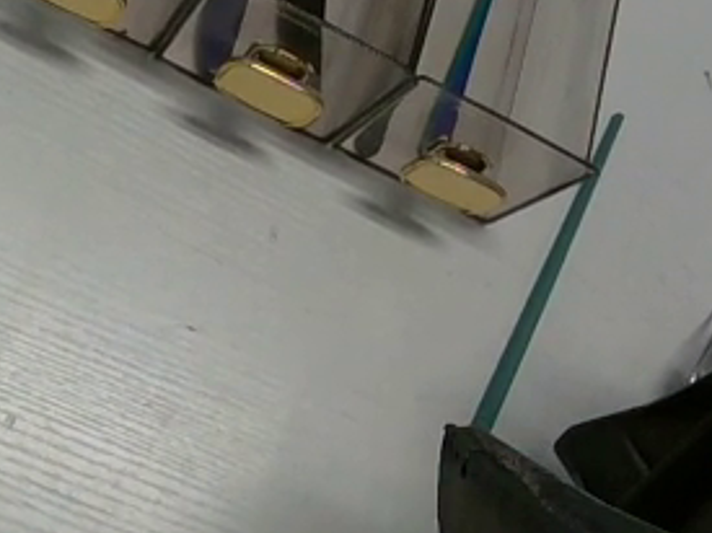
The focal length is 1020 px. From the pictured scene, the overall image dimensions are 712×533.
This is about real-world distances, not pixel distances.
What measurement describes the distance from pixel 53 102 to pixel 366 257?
136mm

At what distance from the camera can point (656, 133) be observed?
512 millimetres

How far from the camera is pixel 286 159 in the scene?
0.407m

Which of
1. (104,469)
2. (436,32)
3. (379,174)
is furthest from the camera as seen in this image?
(436,32)

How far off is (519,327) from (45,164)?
0.675 ft

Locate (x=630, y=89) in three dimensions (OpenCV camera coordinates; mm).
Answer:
(126, -83, 511)

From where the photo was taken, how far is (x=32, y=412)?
1.086ft

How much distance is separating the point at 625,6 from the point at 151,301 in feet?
0.959

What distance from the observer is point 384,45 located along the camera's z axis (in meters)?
0.438

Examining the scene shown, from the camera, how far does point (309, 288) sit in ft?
1.300

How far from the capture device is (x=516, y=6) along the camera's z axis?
488 millimetres

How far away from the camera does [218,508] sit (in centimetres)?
35.5

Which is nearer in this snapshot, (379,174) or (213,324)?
(213,324)

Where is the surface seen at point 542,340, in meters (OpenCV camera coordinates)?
(0.077, 0.032, 0.445)

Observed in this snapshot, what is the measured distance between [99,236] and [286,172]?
3.26 inches

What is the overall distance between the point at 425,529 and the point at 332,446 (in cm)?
4.9

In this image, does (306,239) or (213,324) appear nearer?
(213,324)

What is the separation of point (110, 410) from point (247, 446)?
0.174ft

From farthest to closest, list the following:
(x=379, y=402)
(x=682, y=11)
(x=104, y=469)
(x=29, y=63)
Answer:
1. (x=682, y=11)
2. (x=379, y=402)
3. (x=29, y=63)
4. (x=104, y=469)

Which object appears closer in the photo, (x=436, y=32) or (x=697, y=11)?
(x=436, y=32)

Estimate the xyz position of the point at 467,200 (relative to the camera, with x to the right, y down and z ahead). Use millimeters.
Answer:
(41, -25, 404)

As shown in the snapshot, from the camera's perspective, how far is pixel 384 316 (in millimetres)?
410

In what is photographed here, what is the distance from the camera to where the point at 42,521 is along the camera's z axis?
1.060ft
